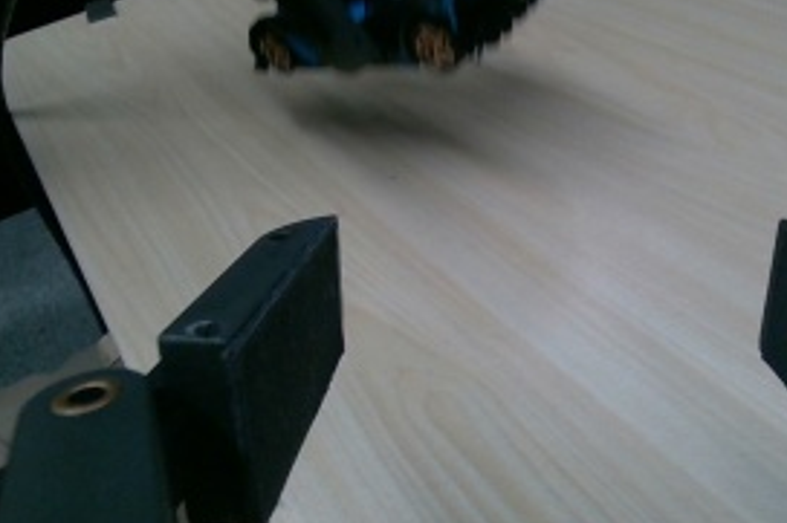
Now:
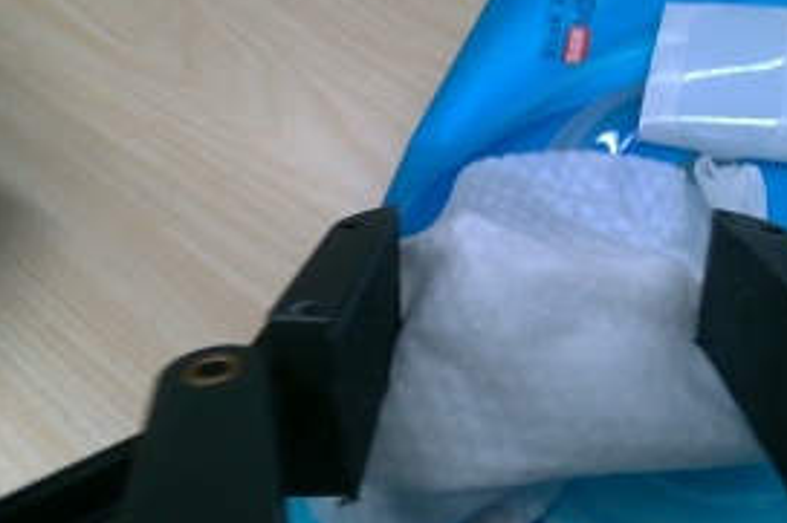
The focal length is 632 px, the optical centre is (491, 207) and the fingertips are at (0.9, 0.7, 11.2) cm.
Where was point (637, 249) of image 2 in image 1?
out of view
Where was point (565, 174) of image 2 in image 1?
out of view
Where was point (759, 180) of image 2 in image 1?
out of view
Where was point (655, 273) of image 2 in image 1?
out of view
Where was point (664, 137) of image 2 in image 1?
out of view
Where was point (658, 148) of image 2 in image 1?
out of view
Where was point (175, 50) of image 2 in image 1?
[704, 131]
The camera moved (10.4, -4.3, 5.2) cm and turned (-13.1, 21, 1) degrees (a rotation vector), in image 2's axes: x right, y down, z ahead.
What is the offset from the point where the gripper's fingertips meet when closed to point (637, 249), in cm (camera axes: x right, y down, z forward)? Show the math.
Same point in image 1: out of view, so can't triangulate
Estimated depth ≈ 10.7 cm
Right of the camera = (x − centre x) × depth / focal length = (637 − 491) × 10.7 / 632 = 2.5 cm
Down from the camera = (y − centre y) × depth / focal length = (249 − 207) × 10.7 / 632 = 0.7 cm
Offset = (right, down, depth) − fingertips = (2.5, 0.7, 10.7) − (0.9, 0.7, 11.2) = (1.6, 0.0, -0.5) cm
Would closing now pinch that exact spot? yes
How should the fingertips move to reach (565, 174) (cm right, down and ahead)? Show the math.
Same point in image 1: out of view, so can't triangulate
Estimated depth ≈ 12.2 cm
Right of the camera = (x − centre x) × depth / focal length = (565 − 491) × 12.2 / 632 = 1.4 cm
Down from the camera = (y − centre y) × depth / focal length = (174 − 207) × 12.2 / 632 = -0.6 cm
Offset = (right, down, depth) − fingertips = (1.4, -0.6, 12.2) − (0.9, 0.7, 11.2) = (0.5, -1.3, 1.0) cm
Would closing now pinch that exact spot? maybe
